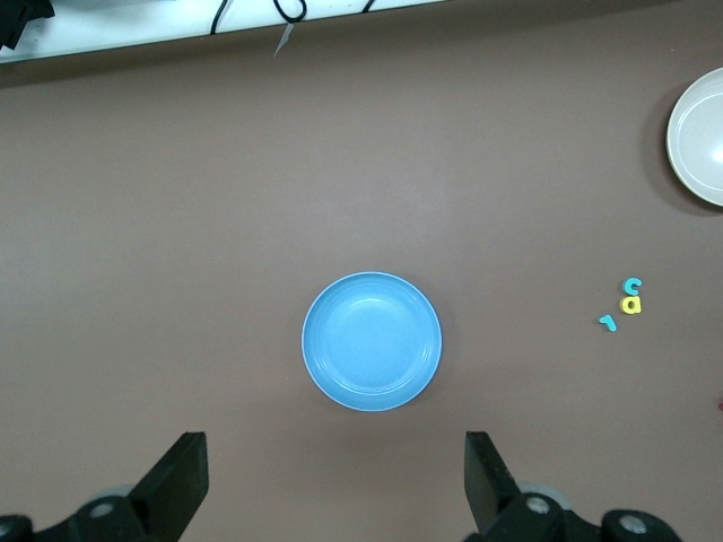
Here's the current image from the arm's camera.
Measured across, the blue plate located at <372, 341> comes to 19.9 centimetres.
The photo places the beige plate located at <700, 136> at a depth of 61.2 centimetres.
